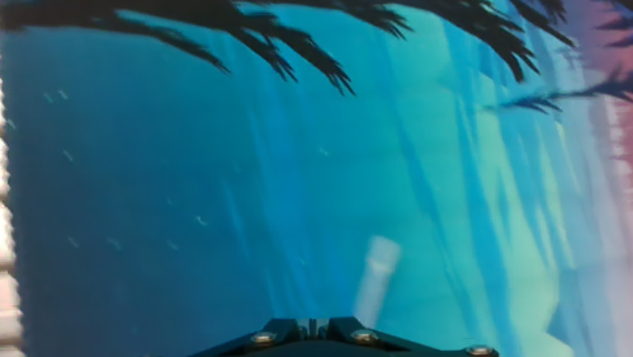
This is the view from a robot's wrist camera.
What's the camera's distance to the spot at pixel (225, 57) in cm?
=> ~36.2 cm
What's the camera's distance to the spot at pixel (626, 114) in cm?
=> ~36.5 cm
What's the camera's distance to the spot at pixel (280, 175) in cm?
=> ~34.7 cm
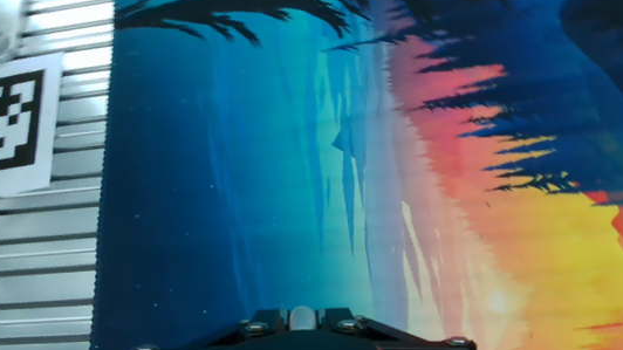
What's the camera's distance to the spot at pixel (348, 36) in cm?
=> ~68.4 cm
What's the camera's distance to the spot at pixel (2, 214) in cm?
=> ~67.1 cm
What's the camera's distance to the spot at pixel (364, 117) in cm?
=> ~63.4 cm
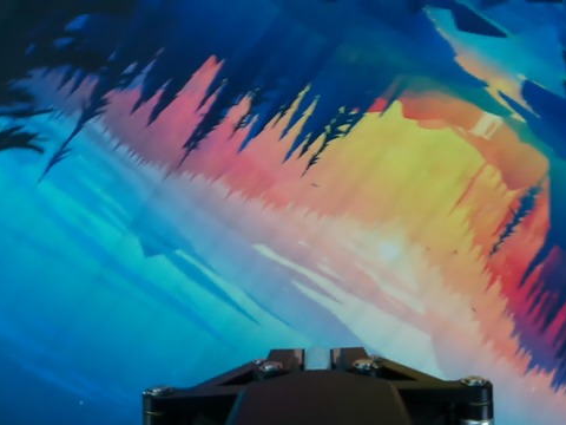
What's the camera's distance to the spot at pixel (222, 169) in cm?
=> ~56.1 cm
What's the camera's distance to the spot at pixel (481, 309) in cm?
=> ~53.5 cm
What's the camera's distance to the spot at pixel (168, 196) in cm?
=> ~56.1 cm
